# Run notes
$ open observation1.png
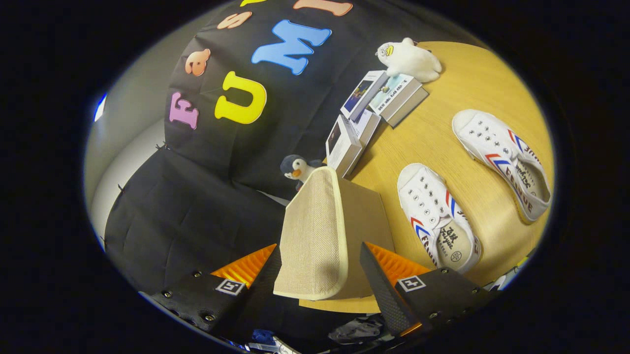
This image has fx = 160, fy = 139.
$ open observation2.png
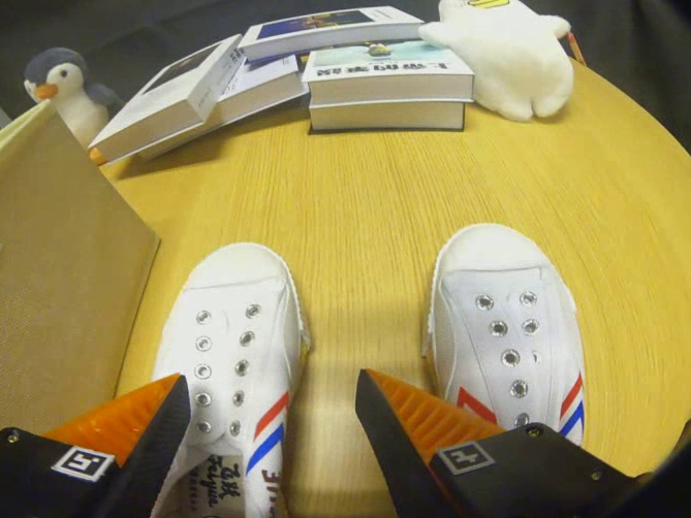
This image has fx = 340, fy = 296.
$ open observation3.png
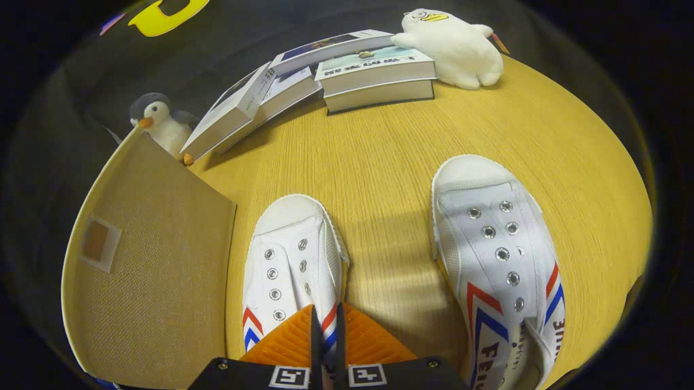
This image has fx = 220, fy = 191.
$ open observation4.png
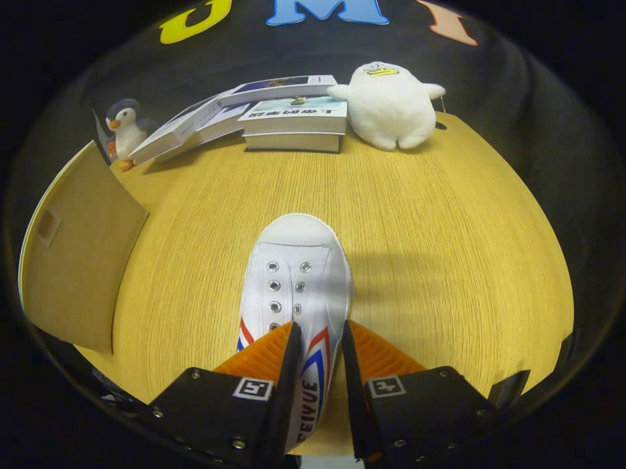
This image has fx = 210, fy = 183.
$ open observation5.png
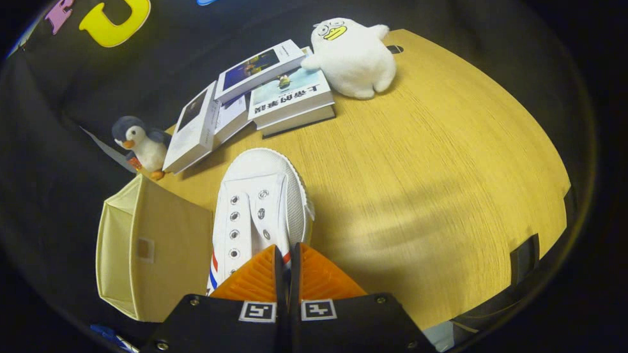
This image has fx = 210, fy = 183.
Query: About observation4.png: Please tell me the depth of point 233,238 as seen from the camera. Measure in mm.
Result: 240 mm
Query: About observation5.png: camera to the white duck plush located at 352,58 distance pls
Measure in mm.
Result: 313 mm
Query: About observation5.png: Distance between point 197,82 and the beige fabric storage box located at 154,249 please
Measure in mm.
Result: 716 mm
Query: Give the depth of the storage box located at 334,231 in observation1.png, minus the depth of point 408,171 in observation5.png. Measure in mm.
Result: -86 mm
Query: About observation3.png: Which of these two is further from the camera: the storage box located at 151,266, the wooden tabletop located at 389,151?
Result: The wooden tabletop
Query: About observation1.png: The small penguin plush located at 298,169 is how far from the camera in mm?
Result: 608 mm
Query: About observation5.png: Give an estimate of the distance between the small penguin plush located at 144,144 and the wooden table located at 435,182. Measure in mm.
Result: 682 mm
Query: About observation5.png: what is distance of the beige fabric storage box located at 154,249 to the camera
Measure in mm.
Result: 213 mm
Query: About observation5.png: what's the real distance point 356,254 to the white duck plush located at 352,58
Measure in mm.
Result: 366 mm
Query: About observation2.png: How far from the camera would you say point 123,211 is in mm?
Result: 227 mm
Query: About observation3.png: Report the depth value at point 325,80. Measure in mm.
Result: 272 mm
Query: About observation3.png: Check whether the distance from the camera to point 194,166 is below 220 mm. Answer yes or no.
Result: No
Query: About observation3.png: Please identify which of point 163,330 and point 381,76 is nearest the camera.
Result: Point 163,330
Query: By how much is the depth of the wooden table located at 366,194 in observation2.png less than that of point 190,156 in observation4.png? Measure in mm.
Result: 79 mm
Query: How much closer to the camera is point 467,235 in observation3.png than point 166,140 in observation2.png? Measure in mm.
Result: 214 mm
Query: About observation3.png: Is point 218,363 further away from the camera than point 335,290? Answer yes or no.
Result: No
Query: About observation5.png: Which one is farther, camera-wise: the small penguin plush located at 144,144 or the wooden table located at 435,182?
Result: The small penguin plush
